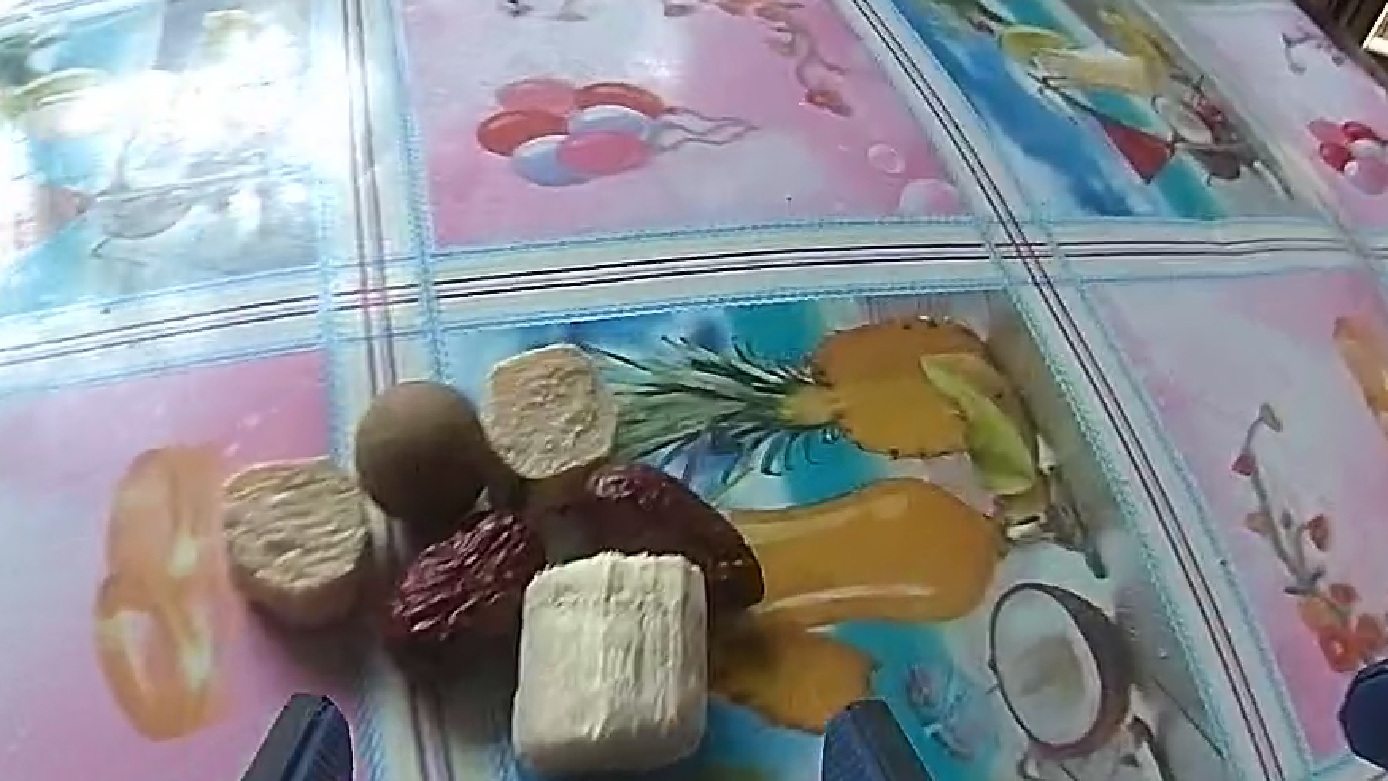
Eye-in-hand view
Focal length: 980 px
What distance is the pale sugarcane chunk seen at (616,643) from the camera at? Roughly 13.0 cm from the viewpoint.
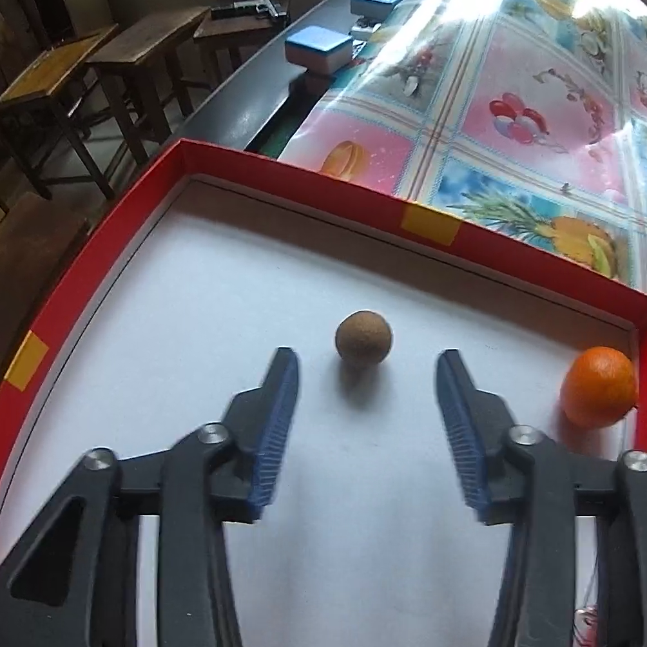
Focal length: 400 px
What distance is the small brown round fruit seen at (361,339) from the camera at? Roughly 14.0 cm from the viewpoint.
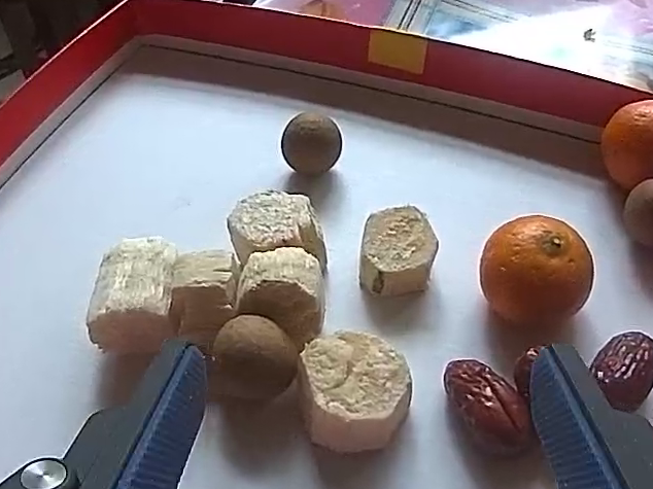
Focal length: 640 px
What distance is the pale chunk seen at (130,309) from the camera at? Roughly 15.8 cm from the viewpoint.
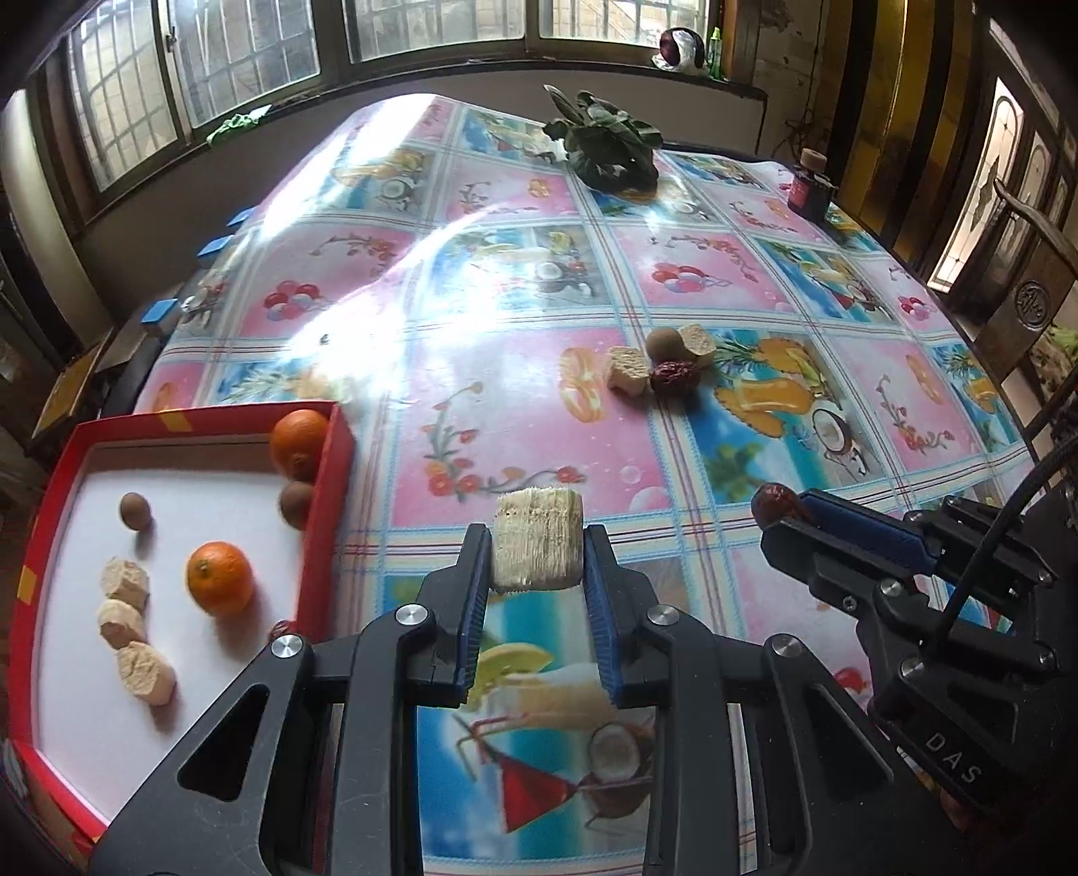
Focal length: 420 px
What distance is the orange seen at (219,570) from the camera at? Roughly 12.7 cm from the viewpoint.
